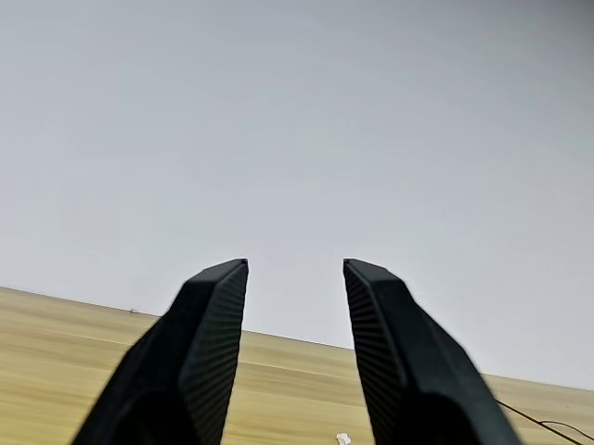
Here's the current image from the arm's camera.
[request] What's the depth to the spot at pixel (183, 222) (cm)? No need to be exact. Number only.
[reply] 66
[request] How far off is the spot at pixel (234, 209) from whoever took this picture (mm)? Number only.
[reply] 671
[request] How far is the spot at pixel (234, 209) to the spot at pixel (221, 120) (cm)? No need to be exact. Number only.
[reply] 21
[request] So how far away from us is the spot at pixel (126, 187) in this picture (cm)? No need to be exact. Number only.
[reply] 65
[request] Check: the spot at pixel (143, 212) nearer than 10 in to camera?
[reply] Nope.
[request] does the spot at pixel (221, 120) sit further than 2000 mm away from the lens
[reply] Nope.
